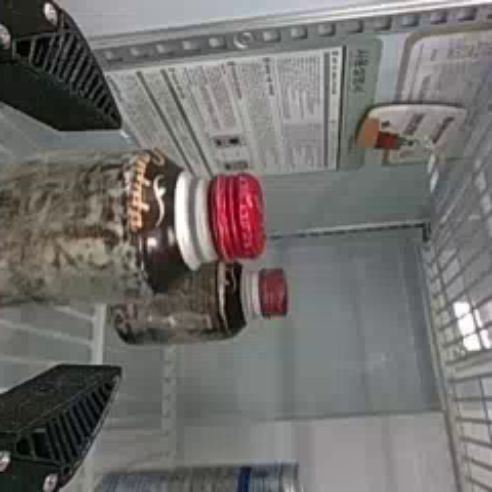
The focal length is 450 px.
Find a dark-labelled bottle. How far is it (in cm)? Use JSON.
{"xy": [70, 226], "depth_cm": 16.4}
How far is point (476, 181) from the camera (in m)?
0.324
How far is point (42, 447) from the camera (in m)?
0.122
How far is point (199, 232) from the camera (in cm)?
17.7
